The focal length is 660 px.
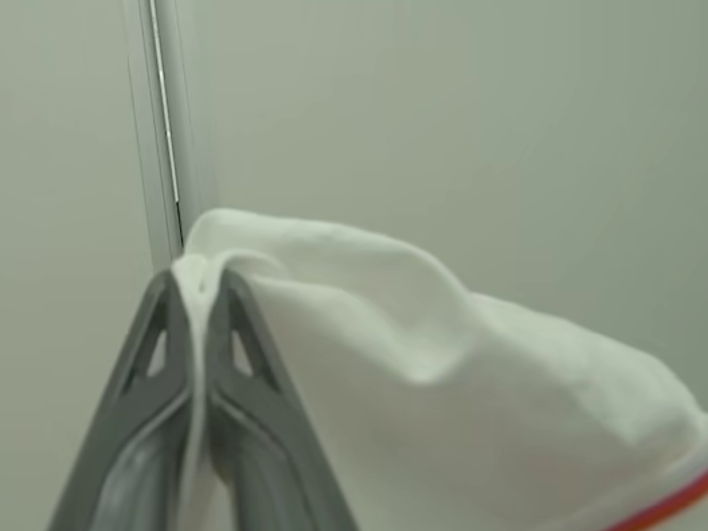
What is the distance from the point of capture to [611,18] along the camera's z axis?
92.5 centimetres

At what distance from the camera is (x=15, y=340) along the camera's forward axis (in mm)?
527

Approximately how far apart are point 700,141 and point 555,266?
0.320 meters

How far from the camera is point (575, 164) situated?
0.868 meters

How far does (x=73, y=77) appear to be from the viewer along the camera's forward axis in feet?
1.882

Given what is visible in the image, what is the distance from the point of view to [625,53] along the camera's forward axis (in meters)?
0.931

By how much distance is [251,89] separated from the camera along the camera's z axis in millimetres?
661

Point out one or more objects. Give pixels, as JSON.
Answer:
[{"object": "garment", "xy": [495, 429]}]

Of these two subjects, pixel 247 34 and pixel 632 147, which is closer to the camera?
pixel 247 34

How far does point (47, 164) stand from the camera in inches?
21.83

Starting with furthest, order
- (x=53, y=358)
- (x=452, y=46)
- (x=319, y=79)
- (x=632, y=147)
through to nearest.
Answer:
(x=632, y=147)
(x=452, y=46)
(x=319, y=79)
(x=53, y=358)

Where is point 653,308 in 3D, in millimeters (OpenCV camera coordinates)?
(365, 53, 906)

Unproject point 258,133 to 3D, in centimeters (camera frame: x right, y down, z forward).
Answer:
(-9.5, -13.3, 65.9)

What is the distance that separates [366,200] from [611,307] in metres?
0.353

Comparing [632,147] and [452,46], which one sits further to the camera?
[632,147]

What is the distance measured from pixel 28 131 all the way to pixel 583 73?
0.678m

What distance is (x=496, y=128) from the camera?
31.95 inches

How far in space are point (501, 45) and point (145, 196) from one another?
0.476m
